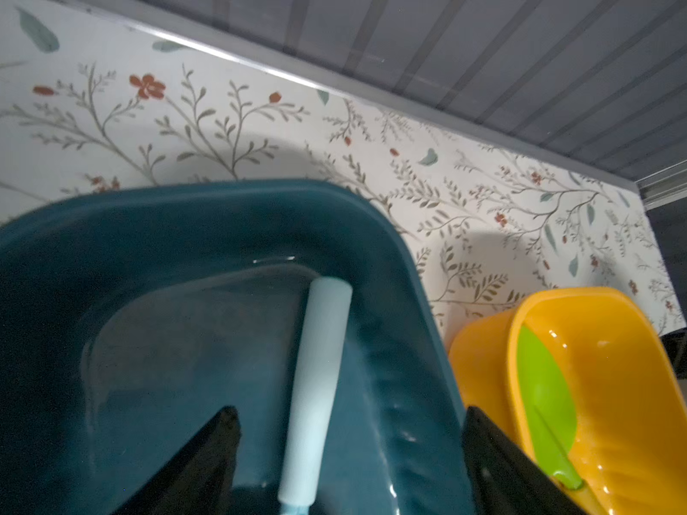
Query: So which is further, pixel x=481, y=49 or pixel x=363, y=271?
Result: pixel x=481, y=49
Query: Depth estimate for pixel x=269, y=243, please. [mm]
Result: 163
Query: How far from the camera would you say pixel x=277, y=437 is in mm?
Result: 153
Query: Please estimate how far pixel x=318, y=323 lies from pixel x=156, y=277. [mm]
Result: 85
Query: What's the depth to pixel x=318, y=323 in mm?
Result: 158
Query: Depth of pixel x=404, y=356 from the viewer in mm?
Result: 149
Query: Depth reading at pixel x=156, y=277 in mm?
Result: 147
